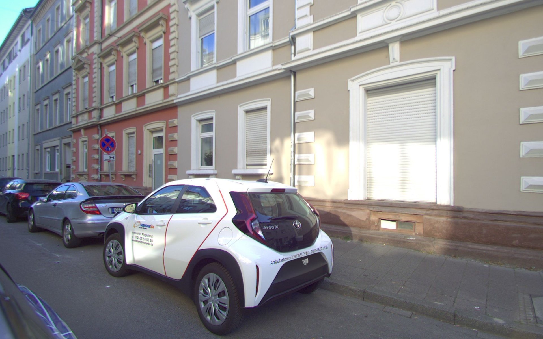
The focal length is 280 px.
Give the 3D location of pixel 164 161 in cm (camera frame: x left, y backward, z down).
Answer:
(417, -1144, -27)

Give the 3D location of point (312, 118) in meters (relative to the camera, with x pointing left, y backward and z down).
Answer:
(-1.12, -6.93, -1.20)

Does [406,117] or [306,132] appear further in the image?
[306,132]

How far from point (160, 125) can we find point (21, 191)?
502 centimetres

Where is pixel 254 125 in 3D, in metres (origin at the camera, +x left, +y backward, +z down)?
(0.40, -8.68, -1.29)

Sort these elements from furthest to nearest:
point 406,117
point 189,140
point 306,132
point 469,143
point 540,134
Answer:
point 189,140
point 306,132
point 406,117
point 469,143
point 540,134

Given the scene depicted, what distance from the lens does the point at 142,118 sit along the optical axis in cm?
1260

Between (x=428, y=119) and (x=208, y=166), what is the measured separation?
6999 mm

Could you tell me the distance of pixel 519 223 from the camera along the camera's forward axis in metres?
4.45

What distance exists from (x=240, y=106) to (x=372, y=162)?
14.5ft

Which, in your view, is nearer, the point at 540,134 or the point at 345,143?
the point at 540,134

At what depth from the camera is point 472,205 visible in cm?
493

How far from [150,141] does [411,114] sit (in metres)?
10.5

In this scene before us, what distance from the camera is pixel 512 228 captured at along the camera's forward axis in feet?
14.7

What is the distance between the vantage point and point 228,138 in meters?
9.15

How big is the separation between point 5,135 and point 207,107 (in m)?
35.6

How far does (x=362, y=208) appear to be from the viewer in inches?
237

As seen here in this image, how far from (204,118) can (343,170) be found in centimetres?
562

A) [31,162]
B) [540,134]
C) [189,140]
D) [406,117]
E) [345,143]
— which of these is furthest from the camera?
[31,162]

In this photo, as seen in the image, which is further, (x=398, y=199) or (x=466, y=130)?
(x=398, y=199)

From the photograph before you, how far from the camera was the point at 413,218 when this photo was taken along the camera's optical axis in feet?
17.9

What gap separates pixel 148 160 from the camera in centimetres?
1243

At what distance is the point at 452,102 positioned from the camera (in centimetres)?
513
